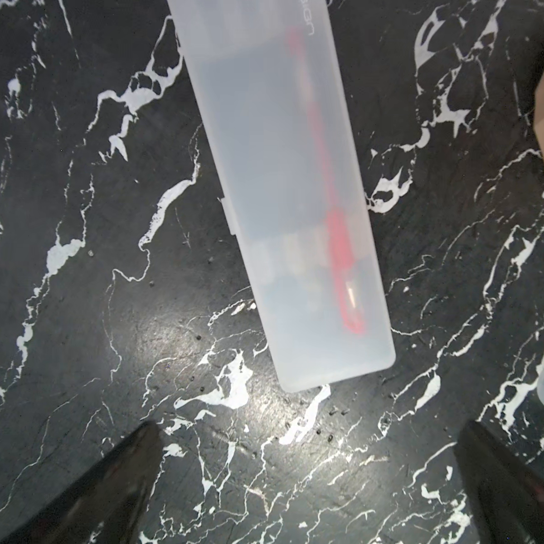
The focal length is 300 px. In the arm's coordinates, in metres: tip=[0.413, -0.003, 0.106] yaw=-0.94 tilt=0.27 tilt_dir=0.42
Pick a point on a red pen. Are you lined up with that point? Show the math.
Red pen: pixel (341, 245)
Where the gripper would land: (304, 336)
Gap right in the image ≈ 0.019 m
Gap up in the image ≈ 0.047 m
Image right, in the arm's axes = (cos(yaw), sin(yaw)) = (cos(-0.94), sin(-0.94)) = (0.590, -0.808)
Image up, in the arm's axes = (-sin(yaw), cos(yaw)) = (0.808, 0.590)
Move = gap right · image right + gap up · image up = 0.019 · (0.590, -0.808) + 0.047 · (0.808, 0.590) = (0.049, 0.012) m
Goal = tip + move = (0.413, -0.003) + (0.049, 0.012) = (0.462, 0.009) m
Distance to move = √(0.049² + 0.012²) = 0.050 m
Lined up (within 0.02 m)? 0.050 ≥ 0.02, so no
